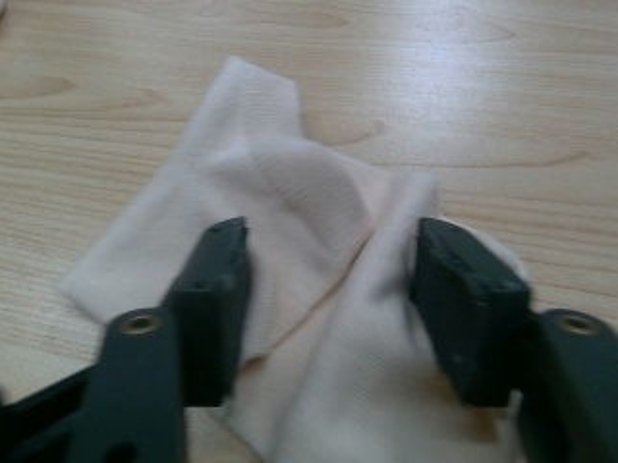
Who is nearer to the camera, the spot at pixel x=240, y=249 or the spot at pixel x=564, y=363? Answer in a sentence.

The nearer one is the spot at pixel x=564, y=363.

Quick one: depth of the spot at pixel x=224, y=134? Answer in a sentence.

Its depth is about 11.7 centimetres.

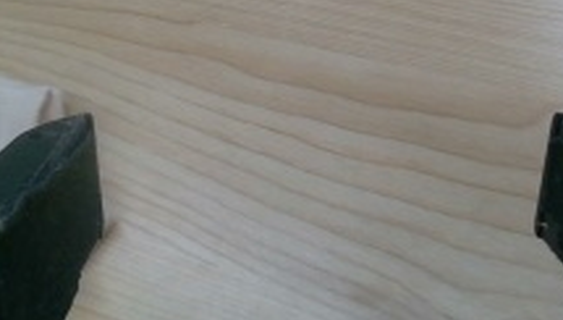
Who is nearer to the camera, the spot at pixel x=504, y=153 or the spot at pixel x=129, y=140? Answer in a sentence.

The nearer one is the spot at pixel x=504, y=153.

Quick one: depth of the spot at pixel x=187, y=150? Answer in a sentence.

Its depth is about 18.3 centimetres.

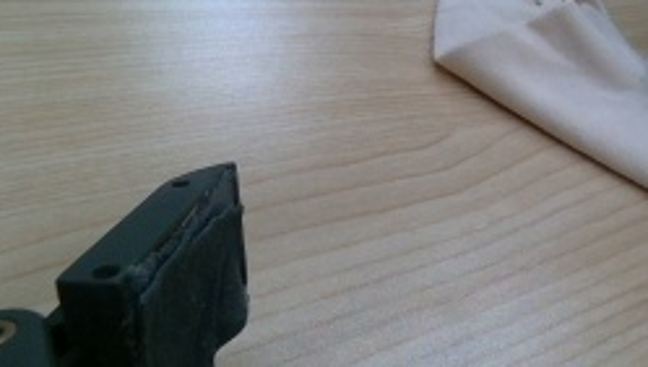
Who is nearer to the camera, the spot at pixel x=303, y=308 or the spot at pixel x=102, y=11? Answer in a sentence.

The nearer one is the spot at pixel x=303, y=308.

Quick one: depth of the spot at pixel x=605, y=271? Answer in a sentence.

Its depth is about 14.5 centimetres.

